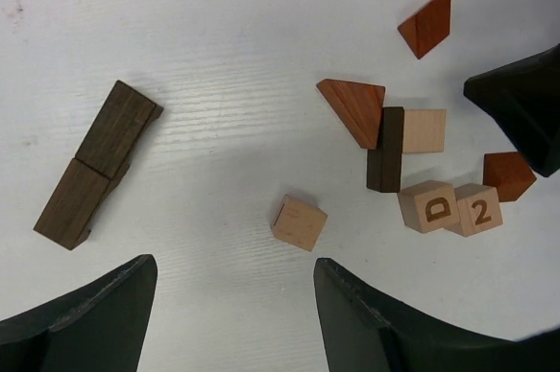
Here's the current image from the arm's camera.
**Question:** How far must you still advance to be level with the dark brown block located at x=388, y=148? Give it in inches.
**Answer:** Approximately 4.8 inches.

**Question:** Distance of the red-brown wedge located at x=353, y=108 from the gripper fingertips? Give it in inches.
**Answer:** Approximately 6.2 inches.

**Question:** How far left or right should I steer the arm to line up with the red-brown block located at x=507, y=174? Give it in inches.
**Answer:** 7.9 inches to the right.

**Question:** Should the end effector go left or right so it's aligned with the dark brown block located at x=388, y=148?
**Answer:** Right.

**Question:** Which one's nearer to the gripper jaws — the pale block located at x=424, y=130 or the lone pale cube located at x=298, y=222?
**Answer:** The lone pale cube.

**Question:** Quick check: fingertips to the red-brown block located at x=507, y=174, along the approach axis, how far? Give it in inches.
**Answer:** Approximately 4.9 inches.

